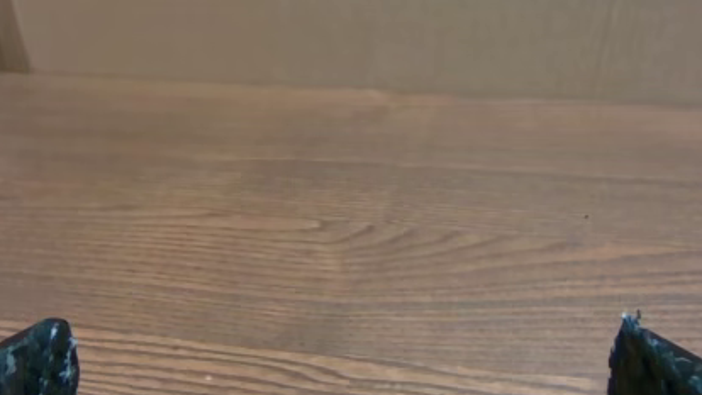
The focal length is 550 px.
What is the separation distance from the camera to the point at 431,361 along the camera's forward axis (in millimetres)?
307

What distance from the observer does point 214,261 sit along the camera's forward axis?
1.238 feet

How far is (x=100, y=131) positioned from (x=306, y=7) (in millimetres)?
247

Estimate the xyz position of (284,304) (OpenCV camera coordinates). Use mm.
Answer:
(-41, 65, 345)

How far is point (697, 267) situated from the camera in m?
0.37

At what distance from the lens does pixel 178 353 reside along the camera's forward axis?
0.31 metres

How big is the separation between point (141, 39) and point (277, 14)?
0.17m

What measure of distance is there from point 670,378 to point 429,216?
33.6 cm

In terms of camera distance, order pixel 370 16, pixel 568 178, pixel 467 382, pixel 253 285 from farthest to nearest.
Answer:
pixel 370 16 → pixel 568 178 → pixel 253 285 → pixel 467 382

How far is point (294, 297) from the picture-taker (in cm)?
34.9

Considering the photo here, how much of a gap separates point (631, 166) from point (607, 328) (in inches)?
7.94

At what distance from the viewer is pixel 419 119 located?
55.3cm

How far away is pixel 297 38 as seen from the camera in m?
0.60

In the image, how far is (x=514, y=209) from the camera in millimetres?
424

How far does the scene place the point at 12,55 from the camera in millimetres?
669

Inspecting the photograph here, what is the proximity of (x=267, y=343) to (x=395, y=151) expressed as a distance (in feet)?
0.78

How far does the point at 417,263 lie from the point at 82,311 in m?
0.21

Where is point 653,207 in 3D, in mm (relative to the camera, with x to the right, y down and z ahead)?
(233, 8, 423)

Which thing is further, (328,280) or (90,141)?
(90,141)

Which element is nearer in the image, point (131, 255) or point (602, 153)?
point (131, 255)

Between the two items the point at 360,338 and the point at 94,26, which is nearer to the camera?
the point at 360,338

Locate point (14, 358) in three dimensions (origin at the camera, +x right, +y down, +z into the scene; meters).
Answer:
(-0.048, 0.023, 0.080)

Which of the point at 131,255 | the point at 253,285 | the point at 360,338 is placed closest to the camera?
the point at 360,338
